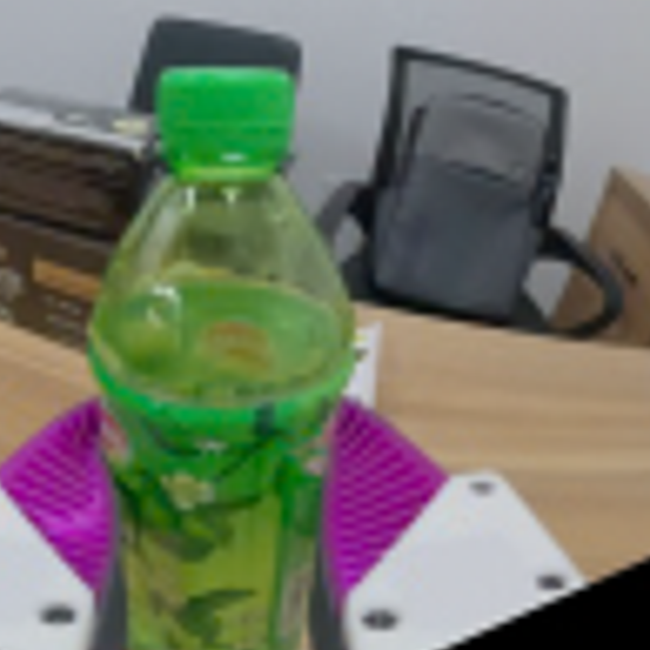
**Question:** Compare the spot at pixel column 16, row 351 with the spot at pixel column 606, row 412: which one is closer to the camera?
**Answer:** the spot at pixel column 16, row 351

**Question:** Compare the spot at pixel column 519, row 90 with the spot at pixel column 177, row 492: which one is closer to the camera?
**Answer:** the spot at pixel column 177, row 492

**Question:** Compare the spot at pixel column 472, row 304 with the spot at pixel column 371, row 472: which one is closer to the camera?
**Answer:** the spot at pixel column 371, row 472

**Question:** For this image, determine the depth of the spot at pixel column 572, row 43.
**Answer:** about 141.1 centimetres

